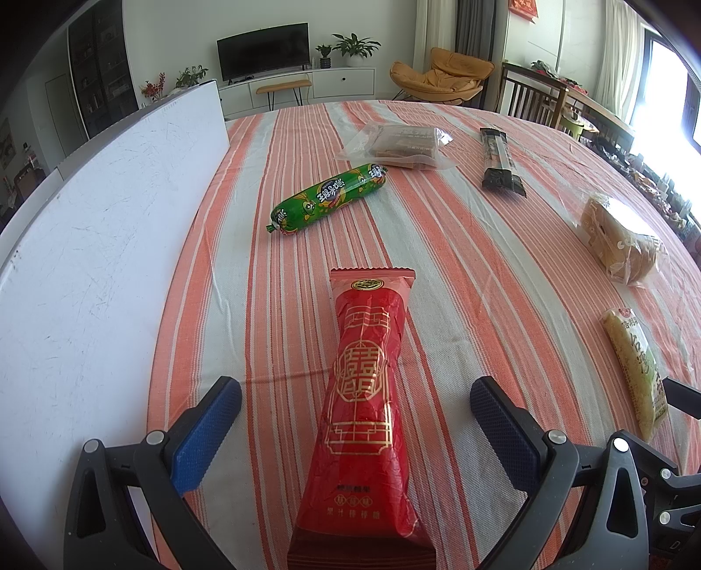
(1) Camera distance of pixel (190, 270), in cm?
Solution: 15.5 cm
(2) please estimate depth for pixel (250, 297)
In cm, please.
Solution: 14.1 cm
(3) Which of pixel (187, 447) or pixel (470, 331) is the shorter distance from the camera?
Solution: pixel (187, 447)
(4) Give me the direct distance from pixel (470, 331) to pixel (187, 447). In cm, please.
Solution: 13.1 cm
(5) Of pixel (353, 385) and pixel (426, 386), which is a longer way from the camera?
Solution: pixel (426, 386)
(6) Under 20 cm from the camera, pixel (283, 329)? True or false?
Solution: true
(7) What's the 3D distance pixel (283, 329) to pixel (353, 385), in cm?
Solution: 6.1 cm
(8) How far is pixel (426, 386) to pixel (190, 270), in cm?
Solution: 15.8 cm
